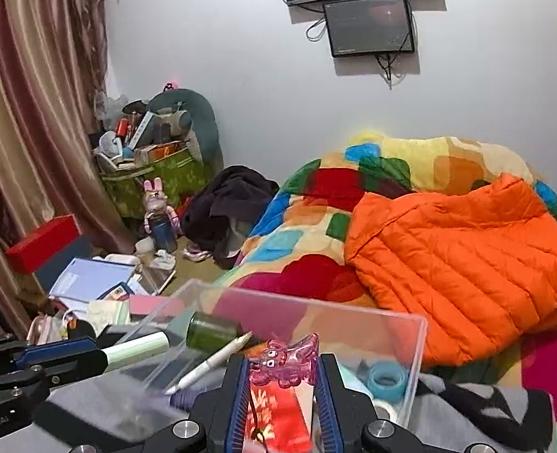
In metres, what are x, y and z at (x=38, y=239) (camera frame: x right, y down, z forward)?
(-0.833, 0.008, 0.960)

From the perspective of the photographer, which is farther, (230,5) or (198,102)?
(198,102)

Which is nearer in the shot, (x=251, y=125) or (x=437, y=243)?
(x=437, y=243)

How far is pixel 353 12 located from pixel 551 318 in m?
1.487

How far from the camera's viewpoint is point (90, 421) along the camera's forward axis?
0.874 feet

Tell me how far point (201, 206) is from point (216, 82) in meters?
1.085

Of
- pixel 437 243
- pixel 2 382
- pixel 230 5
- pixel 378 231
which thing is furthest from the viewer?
pixel 230 5

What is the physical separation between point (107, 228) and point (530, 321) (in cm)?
197.8

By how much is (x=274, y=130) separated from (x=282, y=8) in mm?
711

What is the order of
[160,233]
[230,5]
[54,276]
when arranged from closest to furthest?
[54,276], [160,233], [230,5]

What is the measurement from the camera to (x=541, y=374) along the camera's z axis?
343 mm

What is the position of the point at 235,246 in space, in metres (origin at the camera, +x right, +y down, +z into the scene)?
(-0.138, 0.063, 1.075)

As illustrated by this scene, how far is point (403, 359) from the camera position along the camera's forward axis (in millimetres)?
281

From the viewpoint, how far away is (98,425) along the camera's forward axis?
26.2 centimetres

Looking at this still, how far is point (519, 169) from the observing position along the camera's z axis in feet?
2.413

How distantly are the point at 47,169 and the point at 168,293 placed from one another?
128.4 cm

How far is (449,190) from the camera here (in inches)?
30.77

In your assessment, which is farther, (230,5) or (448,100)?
(230,5)

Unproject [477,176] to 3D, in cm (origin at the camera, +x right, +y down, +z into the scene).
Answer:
(50.2, -14.7, 74.9)

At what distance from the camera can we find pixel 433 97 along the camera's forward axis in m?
1.437

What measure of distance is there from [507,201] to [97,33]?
7.921ft

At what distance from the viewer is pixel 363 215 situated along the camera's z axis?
27.98 inches

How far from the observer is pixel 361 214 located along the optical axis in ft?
2.363
